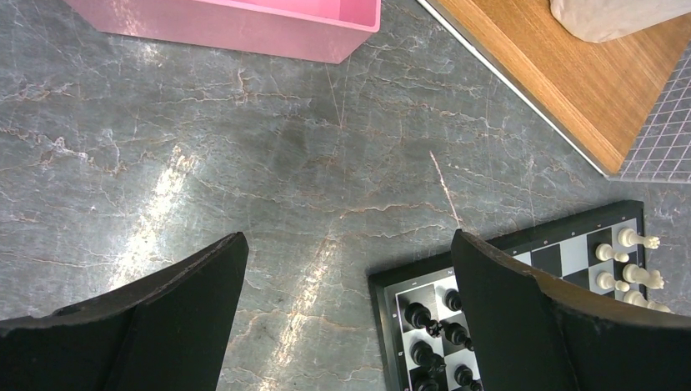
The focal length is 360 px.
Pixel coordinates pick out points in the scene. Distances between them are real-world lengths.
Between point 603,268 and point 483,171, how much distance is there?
15.8 centimetres

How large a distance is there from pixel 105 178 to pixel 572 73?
14.25 inches

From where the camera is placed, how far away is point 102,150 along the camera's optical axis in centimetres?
21.8

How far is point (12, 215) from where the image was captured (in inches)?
8.20

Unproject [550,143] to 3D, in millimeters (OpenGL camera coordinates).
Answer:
(184, 47, -318)

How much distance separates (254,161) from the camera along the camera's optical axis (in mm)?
245

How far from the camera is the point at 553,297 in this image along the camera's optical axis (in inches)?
3.13

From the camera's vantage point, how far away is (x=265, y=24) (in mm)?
186

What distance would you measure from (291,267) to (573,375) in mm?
209

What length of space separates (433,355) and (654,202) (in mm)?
297

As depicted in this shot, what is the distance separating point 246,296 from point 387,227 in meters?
0.114

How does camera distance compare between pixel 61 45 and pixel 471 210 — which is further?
pixel 471 210

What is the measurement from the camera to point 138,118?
0.730 feet

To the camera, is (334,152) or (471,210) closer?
(334,152)

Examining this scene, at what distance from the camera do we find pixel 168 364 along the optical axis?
0.280 feet

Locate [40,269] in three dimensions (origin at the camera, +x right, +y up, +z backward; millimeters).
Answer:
(-181, -44, -215)

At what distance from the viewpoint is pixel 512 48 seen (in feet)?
0.924

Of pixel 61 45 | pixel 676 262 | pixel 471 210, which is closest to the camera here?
pixel 61 45

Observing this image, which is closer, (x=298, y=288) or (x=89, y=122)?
(x=89, y=122)

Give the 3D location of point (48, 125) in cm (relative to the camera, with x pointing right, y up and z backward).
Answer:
(-17.1, 4.0, -20.9)

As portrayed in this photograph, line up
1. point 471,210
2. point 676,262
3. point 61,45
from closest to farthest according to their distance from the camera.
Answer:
point 61,45, point 471,210, point 676,262

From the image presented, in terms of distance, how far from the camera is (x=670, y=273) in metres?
0.385

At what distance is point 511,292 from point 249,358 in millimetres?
217
